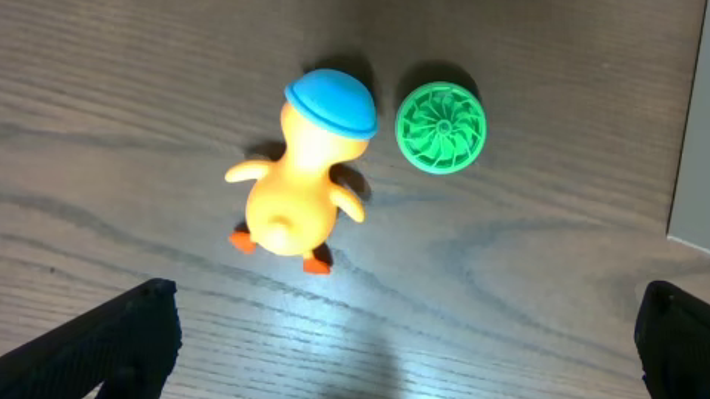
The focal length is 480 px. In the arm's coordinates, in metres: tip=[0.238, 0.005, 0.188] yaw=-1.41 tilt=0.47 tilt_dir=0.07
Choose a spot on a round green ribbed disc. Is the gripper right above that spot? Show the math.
Round green ribbed disc: pixel (443, 118)
Where the gripper would land: (384, 194)
Gap right in the picture ≈ 0.032 m
Gap up in the picture ≈ 0.046 m
Picture right, in the arm's axes = (cos(yaw), sin(yaw)) = (cos(-1.41), sin(-1.41)) = (0.160, -0.987)
Picture up, in the arm's axes = (-sin(yaw), cos(yaw)) = (0.987, 0.160)
Move = gap right × picture right + gap up × picture up = 0.032 × (0.160, -0.987) + 0.046 × (0.987, 0.160) = (0.051, -0.024) m
New position = tip + move = (0.238, 0.005) + (0.051, -0.024) = (0.289, -0.019) m
Distance to move = √(0.051² + (-0.024)²) = 0.056 m
Lined up (within 0.02 m)? 0.056 ≥ 0.02, so no
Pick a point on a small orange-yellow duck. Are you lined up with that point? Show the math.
Small orange-yellow duck: pixel (298, 200)
Where the gripper would land: (384, 194)
Gap right in the picture ≈ -0.045 m
Gap up in the picture ≈ 0.001 m
Picture right, in the arm's axes = (cos(yaw), sin(yaw)) = (cos(-1.41), sin(-1.41)) = (0.160, -0.987)
Picture up, in the arm's axes = (-sin(yaw), cos(yaw)) = (0.987, 0.160)
Move = gap right × picture right + gap up × picture up = -0.045 × (0.160, -0.987) + 0.001 × (0.987, 0.160) = (-0.006, 0.045) m
New position = tip + move = (0.238, 0.005) + (-0.006, 0.045) = (0.232, 0.050) m
Distance to move = √((-0.006)² + 0.045²) = 0.045 m
Lined up (within 0.02 m)? 0.045 ≥ 0.02, so no
